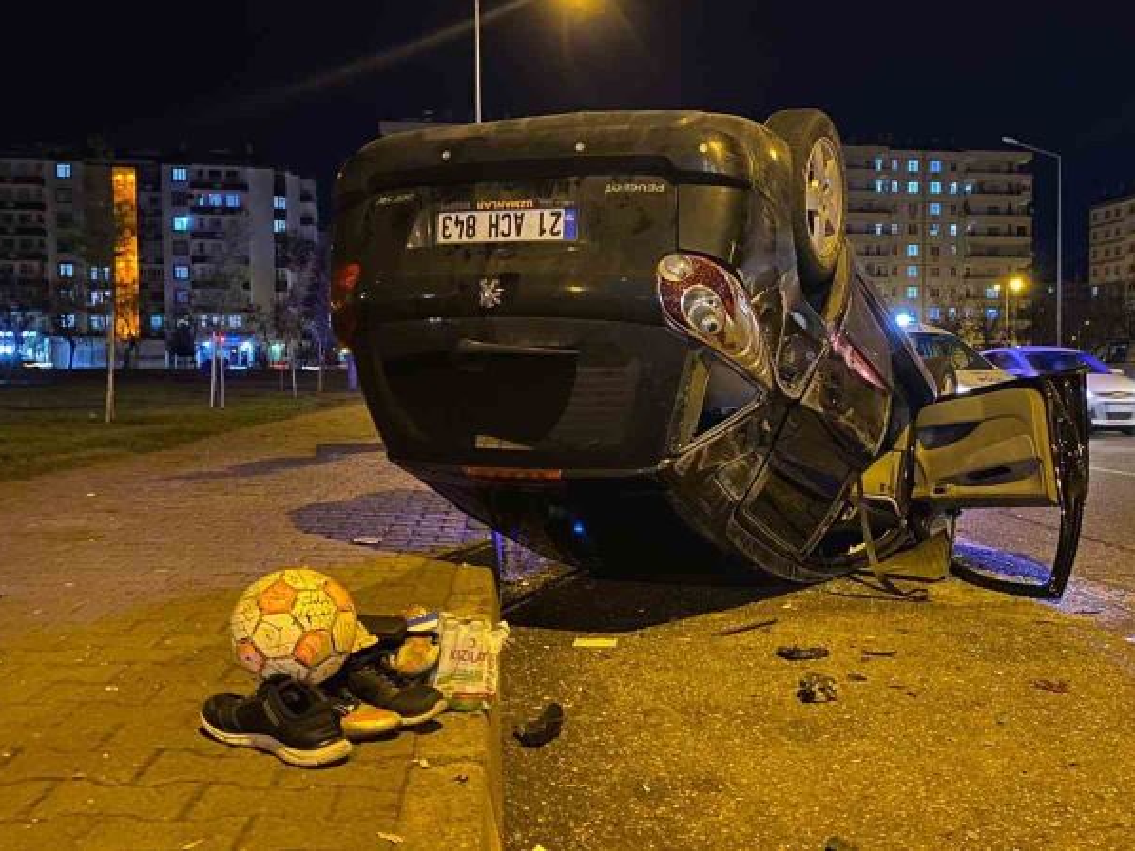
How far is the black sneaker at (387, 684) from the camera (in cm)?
389.3
